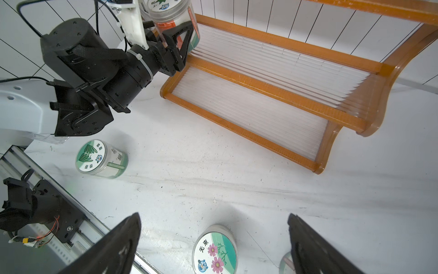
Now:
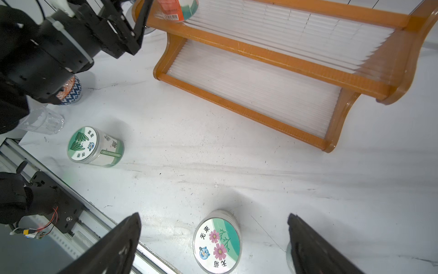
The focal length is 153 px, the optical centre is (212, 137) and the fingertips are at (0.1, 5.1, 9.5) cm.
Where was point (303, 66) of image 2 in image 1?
[294, 99]
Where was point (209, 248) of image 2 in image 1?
[207, 261]
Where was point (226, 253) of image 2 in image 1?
[223, 266]
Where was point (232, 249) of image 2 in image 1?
[229, 263]
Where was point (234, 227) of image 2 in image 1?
[231, 241]
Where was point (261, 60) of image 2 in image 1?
[259, 91]
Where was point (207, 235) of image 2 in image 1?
[206, 248]
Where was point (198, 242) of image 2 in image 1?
[197, 255]
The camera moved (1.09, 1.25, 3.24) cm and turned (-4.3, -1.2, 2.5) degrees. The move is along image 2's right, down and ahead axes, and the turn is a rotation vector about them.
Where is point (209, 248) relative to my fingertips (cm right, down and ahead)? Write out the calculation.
In image 1: (207, 261)
Lens distortion: small
Corrected for the turn = (207, 261) rotated by (4.3, 1.2, -2.5) degrees = (215, 243)
Parallax in x = 215 - 209 = 6 px, too small to triangulate
Depth by eye: about 25.2 cm
Right of the camera: about -0.6 cm
Down from the camera: about 17.0 cm
Offset = (right, down, depth) - fingertips = (-0.6, 17.0, 25.2) - (0.1, 5.1, 9.5) = (-0.7, 11.9, 15.7) cm
Between the fingers? no
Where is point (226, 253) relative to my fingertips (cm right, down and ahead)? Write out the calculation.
In image 1: (223, 266)
Lens distortion: small
Corrected for the turn = (223, 266) rotated by (4.3, 1.2, -2.5) degrees = (231, 247)
Parallax in y = 247 - 253 = -6 px, too small to triangulate
Depth by eye: about 24.7 cm
Right of the camera: about 2.2 cm
Down from the camera: about 17.5 cm
Offset = (right, down, depth) - fingertips = (2.2, 17.5, 24.7) - (0.1, 5.1, 9.5) = (2.1, 12.4, 15.2) cm
Between the fingers? no
